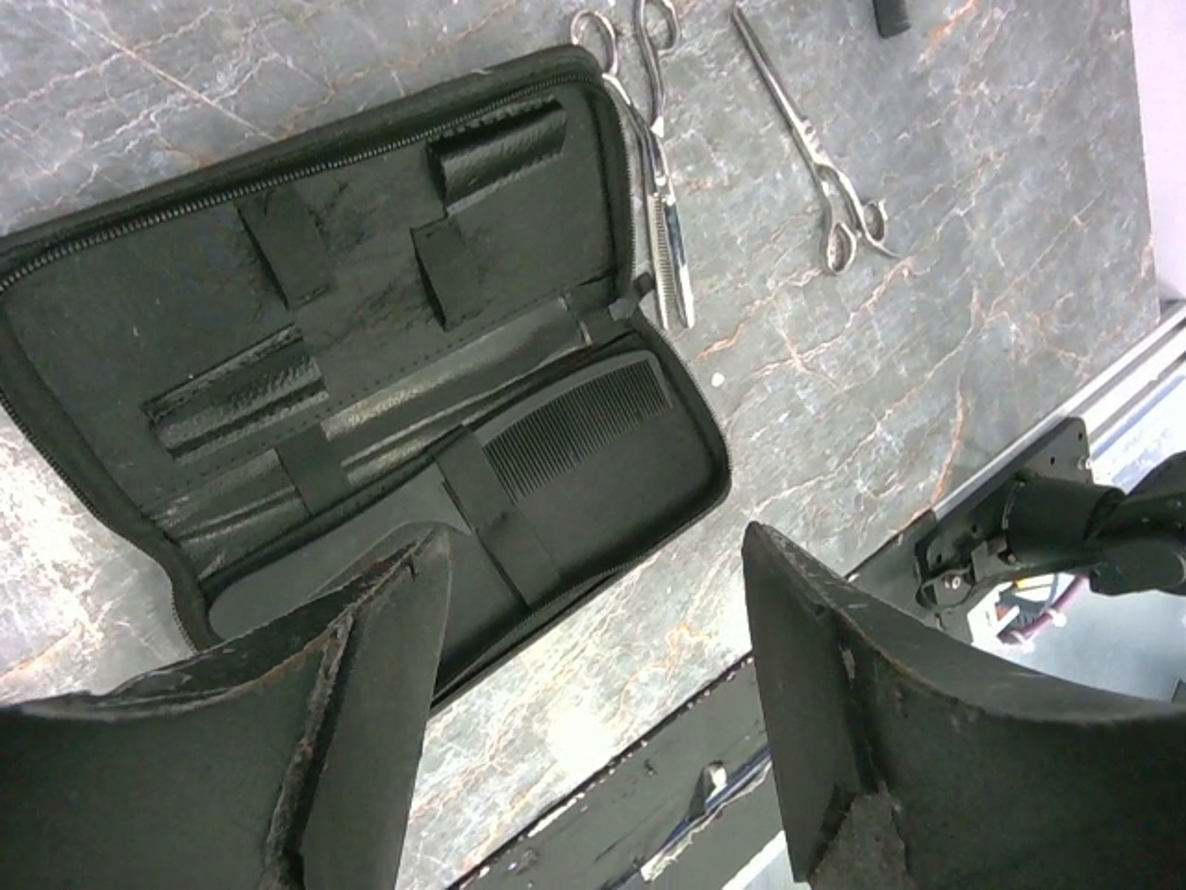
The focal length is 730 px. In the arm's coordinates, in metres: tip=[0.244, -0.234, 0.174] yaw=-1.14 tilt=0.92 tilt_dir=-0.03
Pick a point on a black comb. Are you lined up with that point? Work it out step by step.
Black comb: pixel (558, 427)
Where the gripper would land if lowered straight down: (401, 469)
Gap right in the picture ≈ 0.066 m
Gap up in the picture ≈ 0.014 m
Picture right, in the arm's axes = (cos(yaw), sin(yaw)) = (cos(-1.14), sin(-1.14)) = (0.418, -0.909)
Picture up, in the arm's axes = (-sin(yaw), cos(yaw)) = (0.909, 0.418)
Move = gap right * picture right + gap up * picture up = 0.066 * (0.418, -0.909) + 0.014 * (0.909, 0.418) = (0.040, -0.054) m
Target = tip + move = (0.244, -0.234) + (0.040, -0.054) = (0.284, -0.288) m
Distance to move = sqrt(0.040^2 + (-0.054)^2) = 0.067 m
Lined up (within 0.02 m)? 0.067 >= 0.02, so no
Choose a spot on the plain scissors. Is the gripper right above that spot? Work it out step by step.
Plain scissors: pixel (673, 282)
Where the gripper would land if lowered straight down: (401, 469)
Gap right in the picture ≈ 0.134 m
Gap up in the picture ≈ 0.080 m
Picture right, in the arm's axes = (cos(yaw), sin(yaw)) = (cos(-1.14), sin(-1.14)) = (0.418, -0.909)
Picture up, in the arm's axes = (-sin(yaw), cos(yaw)) = (0.909, 0.418)
Move = gap right * picture right + gap up * picture up = 0.134 * (0.418, -0.909) + 0.080 * (0.909, 0.418) = (0.129, -0.088) m
Target = tip + move = (0.244, -0.234) + (0.129, -0.088) = (0.373, -0.322) m
Distance to move = sqrt(0.129^2 + (-0.088)^2) = 0.156 m
Lined up (within 0.02 m)? 0.156 >= 0.02, so no
